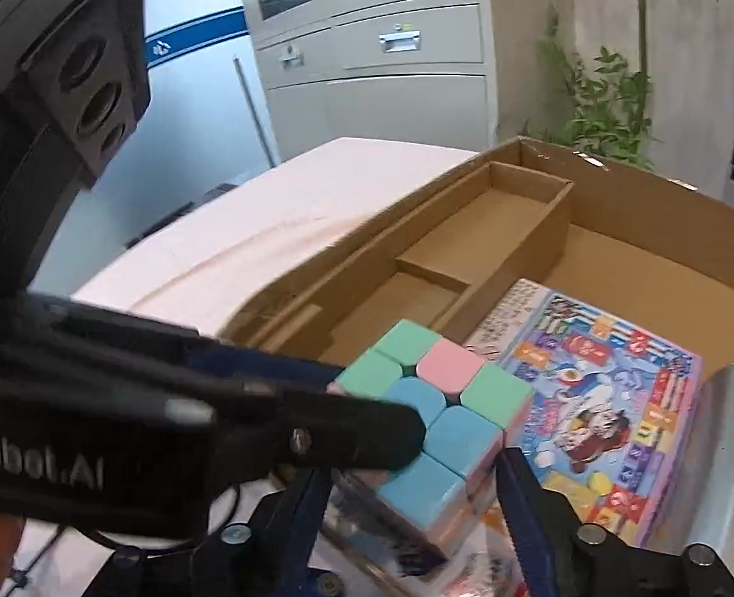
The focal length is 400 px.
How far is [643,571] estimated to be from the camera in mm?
48

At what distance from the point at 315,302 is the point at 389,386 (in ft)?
0.333

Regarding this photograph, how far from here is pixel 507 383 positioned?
4.48 inches

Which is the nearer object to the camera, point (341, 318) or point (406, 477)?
point (406, 477)

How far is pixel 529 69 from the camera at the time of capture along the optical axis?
0.612m

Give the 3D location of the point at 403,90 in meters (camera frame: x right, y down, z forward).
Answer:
(0.063, -0.427, 0.727)

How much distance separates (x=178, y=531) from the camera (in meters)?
0.059

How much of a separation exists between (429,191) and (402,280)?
69 mm

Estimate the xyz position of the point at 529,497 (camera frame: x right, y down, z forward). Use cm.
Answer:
(3.7, 4.5, 7.7)

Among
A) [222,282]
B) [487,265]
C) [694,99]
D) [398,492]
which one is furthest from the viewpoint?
[694,99]

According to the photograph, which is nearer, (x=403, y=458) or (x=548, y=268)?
(x=403, y=458)

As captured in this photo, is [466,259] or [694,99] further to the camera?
[694,99]

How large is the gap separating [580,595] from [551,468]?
0.306 feet

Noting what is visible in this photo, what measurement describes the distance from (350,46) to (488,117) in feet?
1.209

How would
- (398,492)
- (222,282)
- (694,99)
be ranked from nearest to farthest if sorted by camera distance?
(398,492) → (222,282) → (694,99)

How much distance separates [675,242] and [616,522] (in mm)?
223

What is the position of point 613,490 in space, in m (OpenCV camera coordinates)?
(0.095, 0.072, 0.118)

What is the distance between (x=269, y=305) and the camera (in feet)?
0.666

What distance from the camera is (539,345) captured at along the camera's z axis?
18.2 cm

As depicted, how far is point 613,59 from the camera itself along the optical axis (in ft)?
2.009

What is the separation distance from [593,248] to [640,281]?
0.048m

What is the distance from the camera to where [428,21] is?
0.591 meters

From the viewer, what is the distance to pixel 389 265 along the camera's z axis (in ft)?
0.819
